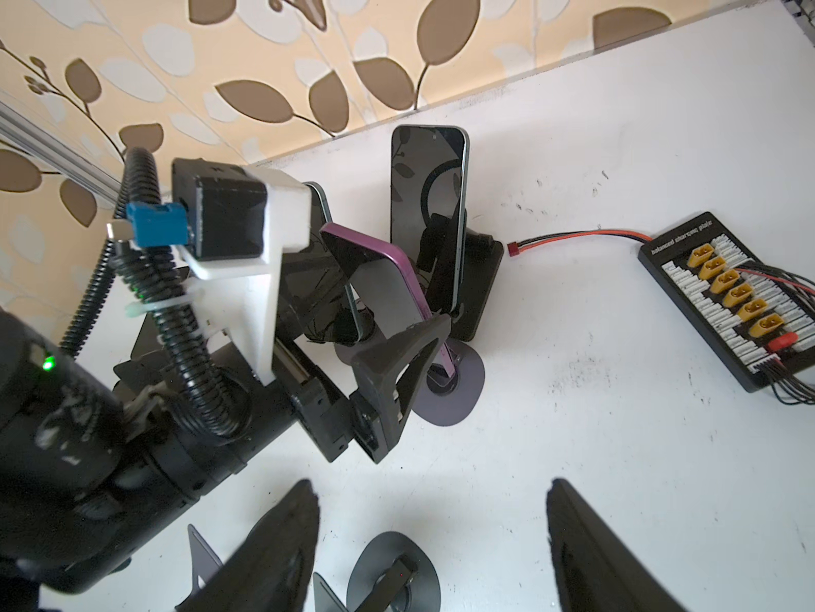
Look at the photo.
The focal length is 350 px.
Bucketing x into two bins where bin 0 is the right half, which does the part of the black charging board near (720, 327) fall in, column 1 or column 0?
column 0
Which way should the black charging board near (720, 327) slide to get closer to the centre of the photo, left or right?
left
